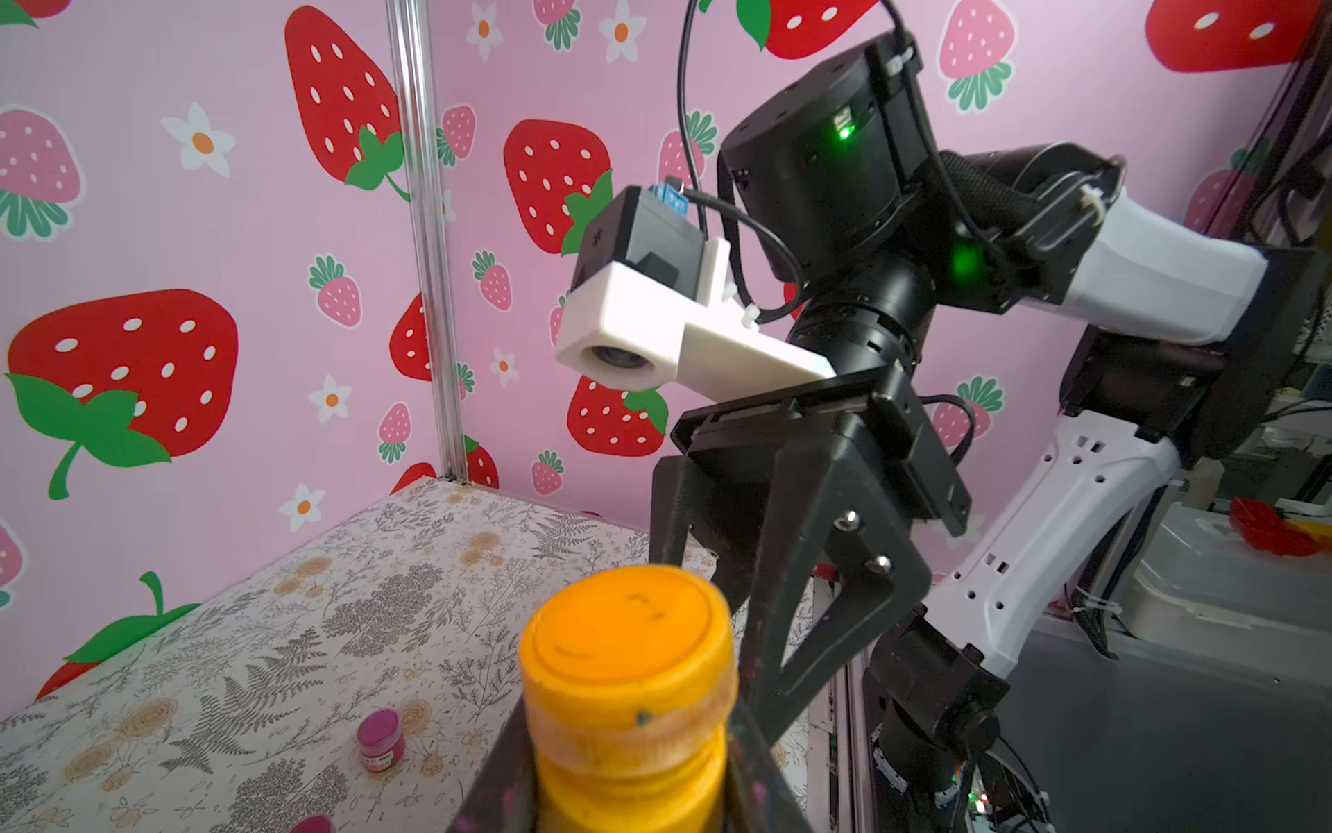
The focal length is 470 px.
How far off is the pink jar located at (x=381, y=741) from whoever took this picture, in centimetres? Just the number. 38.9
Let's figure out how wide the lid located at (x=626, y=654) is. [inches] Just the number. 1.2
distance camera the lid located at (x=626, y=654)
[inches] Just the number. 2.6
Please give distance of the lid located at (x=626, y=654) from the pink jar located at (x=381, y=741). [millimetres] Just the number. 445
